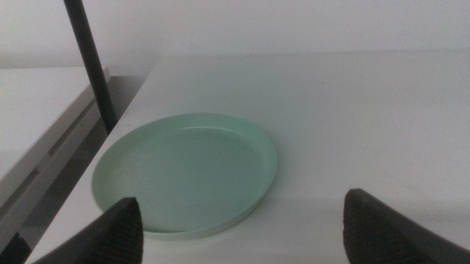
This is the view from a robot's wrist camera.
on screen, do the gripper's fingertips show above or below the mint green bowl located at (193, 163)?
Below

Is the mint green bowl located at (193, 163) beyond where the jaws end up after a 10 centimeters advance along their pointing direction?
Yes

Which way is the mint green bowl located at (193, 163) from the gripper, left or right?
Left

